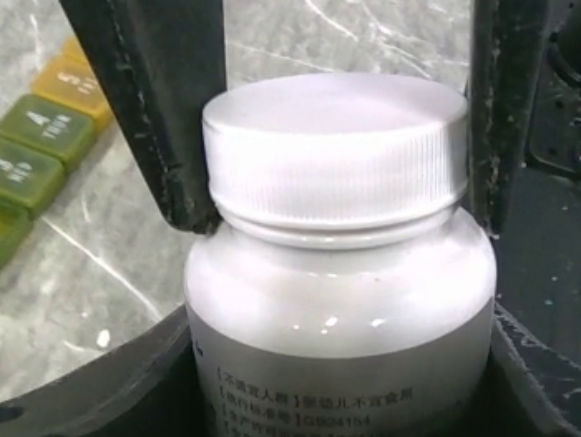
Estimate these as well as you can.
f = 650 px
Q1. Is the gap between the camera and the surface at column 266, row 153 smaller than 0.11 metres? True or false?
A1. true

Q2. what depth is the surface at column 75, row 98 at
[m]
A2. 0.353 metres

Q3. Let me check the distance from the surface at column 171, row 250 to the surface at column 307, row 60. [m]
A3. 0.153 metres

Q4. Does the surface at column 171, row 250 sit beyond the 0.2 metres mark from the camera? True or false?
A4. true

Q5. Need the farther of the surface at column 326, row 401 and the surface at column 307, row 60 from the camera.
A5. the surface at column 307, row 60

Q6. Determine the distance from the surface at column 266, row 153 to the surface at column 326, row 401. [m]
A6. 0.035 metres

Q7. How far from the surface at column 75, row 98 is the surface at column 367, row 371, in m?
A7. 0.303 metres

